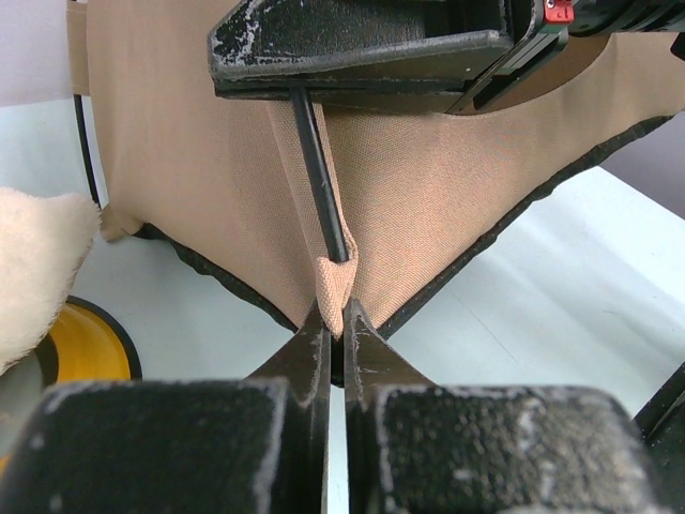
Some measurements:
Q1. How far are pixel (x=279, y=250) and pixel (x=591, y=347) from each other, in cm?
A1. Looks like 38.8 centimeters.

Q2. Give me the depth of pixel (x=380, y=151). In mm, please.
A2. 157 millimeters, roughly.

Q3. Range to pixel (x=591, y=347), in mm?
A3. Its depth is about 429 millimeters.

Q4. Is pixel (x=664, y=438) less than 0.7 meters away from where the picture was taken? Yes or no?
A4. Yes.

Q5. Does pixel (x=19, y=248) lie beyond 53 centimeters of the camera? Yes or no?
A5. No.

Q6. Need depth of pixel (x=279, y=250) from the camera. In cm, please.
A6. I'd say 17.3 centimeters.

